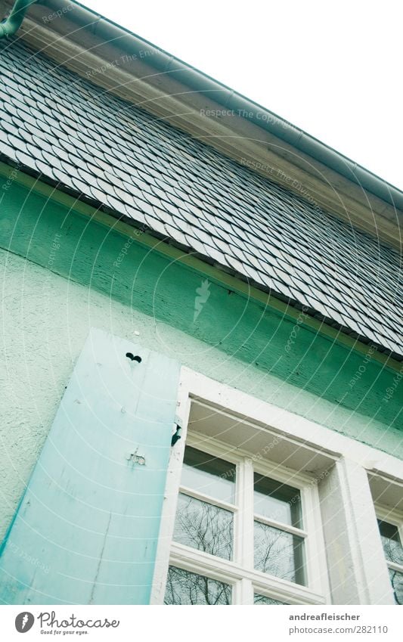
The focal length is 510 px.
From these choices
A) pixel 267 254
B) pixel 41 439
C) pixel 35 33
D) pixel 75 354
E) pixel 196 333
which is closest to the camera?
pixel 41 439

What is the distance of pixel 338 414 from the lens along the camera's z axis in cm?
305

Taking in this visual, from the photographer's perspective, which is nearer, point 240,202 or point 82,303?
point 82,303

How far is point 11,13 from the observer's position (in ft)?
15.6

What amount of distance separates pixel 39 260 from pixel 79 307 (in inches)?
13.3

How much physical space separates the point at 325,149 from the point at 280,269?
2927 millimetres

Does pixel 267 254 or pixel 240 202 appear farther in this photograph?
pixel 240 202

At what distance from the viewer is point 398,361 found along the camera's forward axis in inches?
136

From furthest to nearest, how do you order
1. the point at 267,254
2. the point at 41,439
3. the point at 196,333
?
the point at 267,254, the point at 196,333, the point at 41,439

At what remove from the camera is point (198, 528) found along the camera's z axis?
7.79 feet

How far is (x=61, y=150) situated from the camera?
127 inches

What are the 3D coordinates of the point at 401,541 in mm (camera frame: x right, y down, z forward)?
(1175, 1300, 2980)

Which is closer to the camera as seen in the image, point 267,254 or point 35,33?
point 267,254

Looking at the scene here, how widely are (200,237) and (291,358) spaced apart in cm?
96

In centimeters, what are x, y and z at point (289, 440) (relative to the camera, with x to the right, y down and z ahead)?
(48, 65, 274)

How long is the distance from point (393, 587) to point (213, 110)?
4.97 m

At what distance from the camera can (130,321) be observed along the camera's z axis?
2.73 m

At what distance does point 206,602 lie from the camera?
2.12m

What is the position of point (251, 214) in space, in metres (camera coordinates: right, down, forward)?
(0.43, -0.91, 4.32)

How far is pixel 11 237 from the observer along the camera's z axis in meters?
2.66

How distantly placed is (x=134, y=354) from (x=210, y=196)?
2080 mm

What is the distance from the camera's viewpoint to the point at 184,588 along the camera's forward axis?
2113mm

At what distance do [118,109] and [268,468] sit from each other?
152 inches
